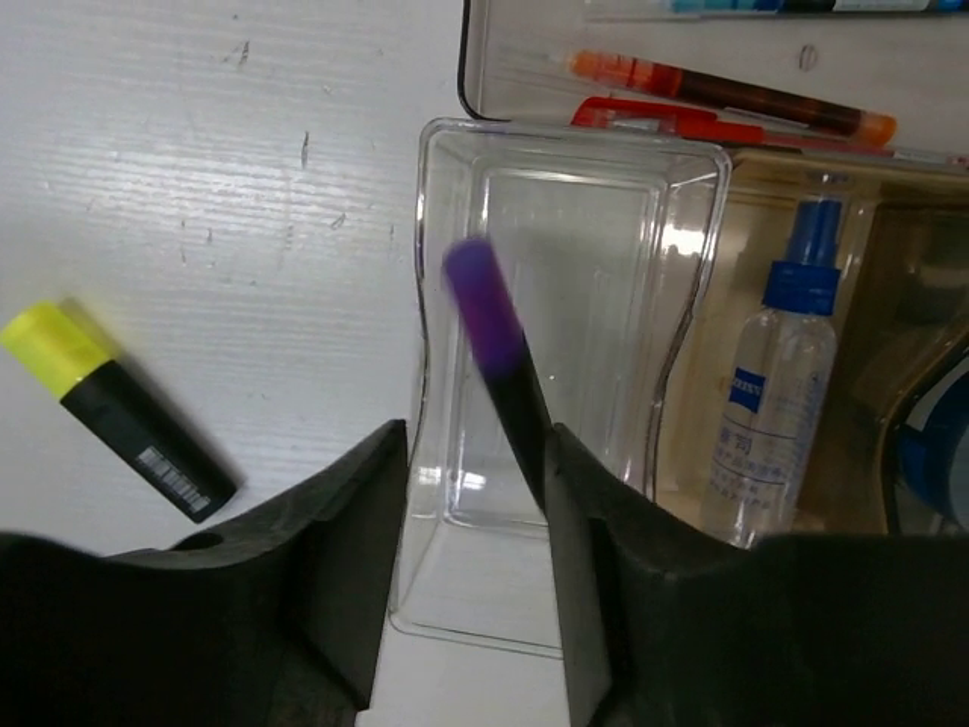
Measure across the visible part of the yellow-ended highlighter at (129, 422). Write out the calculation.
Real size ≈ 10.3 cm
Edges: (21, 314), (215, 509)
Size in pixels = √((215 − 21)² + (509 − 314)²) = 275 px
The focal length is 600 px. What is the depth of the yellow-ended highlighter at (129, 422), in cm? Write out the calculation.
Distance from the camera = focal length × real size ÷ size in pixels = 600 × 10.3 ÷ 275 = 22.5 cm
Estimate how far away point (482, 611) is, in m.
0.267
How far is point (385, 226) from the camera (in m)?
0.223
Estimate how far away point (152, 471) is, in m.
0.237
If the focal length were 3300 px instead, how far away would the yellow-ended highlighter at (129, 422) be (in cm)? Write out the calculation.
Distance from the camera = focal length × real size ÷ size in pixels = 3300 × 10.3 ÷ 275 = 123.6 cm
